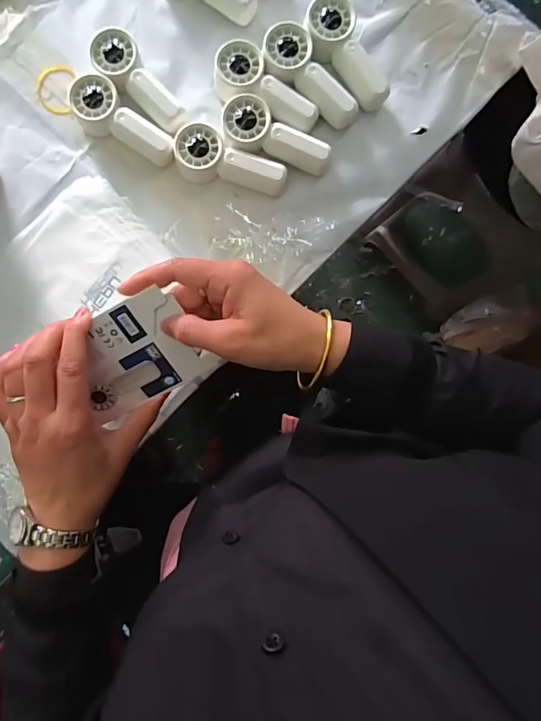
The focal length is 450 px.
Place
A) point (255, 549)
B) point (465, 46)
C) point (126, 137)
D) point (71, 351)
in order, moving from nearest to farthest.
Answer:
point (255, 549) < point (71, 351) < point (126, 137) < point (465, 46)

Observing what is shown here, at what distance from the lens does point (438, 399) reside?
0.348 m

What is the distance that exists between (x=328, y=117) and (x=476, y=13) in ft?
0.611

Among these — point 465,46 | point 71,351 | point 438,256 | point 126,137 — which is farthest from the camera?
point 438,256

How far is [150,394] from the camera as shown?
0.374 m

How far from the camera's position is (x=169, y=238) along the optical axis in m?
0.442

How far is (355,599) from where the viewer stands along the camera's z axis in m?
0.216

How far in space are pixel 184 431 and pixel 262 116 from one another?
89.7 centimetres

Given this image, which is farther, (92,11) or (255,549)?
(92,11)

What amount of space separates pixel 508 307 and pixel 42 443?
848 millimetres

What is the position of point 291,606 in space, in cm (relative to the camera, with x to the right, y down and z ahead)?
(0.8, 12.2, 23.0)

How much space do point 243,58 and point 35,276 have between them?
0.297 metres

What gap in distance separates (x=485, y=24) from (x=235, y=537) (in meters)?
0.534

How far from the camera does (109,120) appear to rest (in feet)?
1.354

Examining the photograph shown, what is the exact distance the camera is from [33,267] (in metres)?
0.435

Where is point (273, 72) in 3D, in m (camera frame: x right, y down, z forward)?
(-0.001, -0.278, 0.426)

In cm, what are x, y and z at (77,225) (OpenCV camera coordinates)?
(-20.0, -13.7, 43.3)

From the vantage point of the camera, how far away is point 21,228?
0.437 metres

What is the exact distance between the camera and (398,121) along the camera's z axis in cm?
45.5

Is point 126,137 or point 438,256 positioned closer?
point 126,137

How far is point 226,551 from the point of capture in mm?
276

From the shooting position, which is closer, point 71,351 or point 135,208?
point 71,351

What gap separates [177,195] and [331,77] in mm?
183
